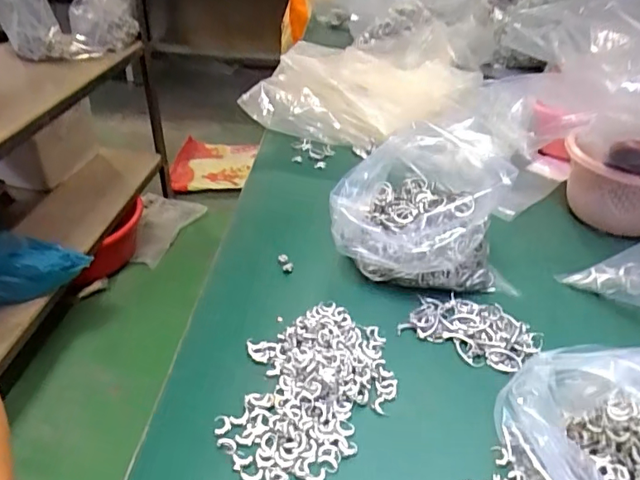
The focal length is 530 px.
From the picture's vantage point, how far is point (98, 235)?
5.010 ft

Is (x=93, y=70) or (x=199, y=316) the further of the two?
(x=93, y=70)

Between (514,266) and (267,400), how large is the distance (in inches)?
12.09

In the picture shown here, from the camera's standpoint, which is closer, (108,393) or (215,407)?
(215,407)

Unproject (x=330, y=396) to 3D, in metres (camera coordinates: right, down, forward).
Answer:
(0.008, 0.114, 0.386)

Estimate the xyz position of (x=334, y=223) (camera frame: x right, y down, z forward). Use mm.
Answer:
(13, -15, 475)

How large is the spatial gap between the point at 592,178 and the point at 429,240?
0.764 feet

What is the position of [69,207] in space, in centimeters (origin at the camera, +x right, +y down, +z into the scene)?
(-72.8, -9.5, 154.7)

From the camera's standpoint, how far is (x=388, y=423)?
1.253 ft

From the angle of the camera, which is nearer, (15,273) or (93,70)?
(15,273)

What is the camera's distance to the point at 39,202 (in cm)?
154.8

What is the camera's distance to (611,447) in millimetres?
334

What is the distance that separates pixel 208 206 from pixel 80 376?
77.8 cm

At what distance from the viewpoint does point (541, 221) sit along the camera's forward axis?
2.009ft

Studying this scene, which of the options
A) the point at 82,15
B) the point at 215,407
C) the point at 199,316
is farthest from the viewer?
the point at 82,15

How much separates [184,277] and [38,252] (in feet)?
1.293

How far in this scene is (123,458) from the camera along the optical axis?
3.732ft

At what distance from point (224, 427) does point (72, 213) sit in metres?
1.347

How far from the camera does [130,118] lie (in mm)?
2610

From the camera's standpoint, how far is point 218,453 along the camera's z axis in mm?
352

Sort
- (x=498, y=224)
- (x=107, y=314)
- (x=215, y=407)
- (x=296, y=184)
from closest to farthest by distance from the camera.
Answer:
(x=215, y=407) < (x=498, y=224) < (x=296, y=184) < (x=107, y=314)

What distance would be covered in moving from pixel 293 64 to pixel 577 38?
404 mm

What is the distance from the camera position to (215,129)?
2.659 metres
